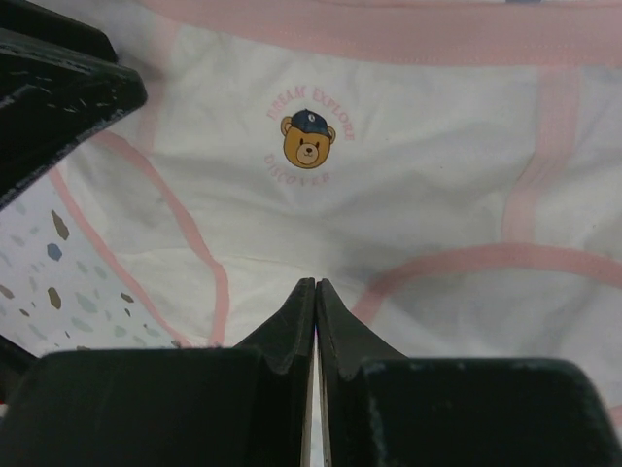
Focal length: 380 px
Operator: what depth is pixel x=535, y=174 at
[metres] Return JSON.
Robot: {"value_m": 0.123}
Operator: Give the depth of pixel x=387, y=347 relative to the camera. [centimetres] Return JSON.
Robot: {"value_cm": 8.2}
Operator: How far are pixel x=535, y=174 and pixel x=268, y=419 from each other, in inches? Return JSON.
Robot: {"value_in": 4.6}
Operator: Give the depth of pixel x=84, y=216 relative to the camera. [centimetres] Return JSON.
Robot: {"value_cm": 21.9}
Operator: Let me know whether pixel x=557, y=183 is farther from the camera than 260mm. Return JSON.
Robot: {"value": false}
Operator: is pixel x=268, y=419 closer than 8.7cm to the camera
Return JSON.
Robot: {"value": true}
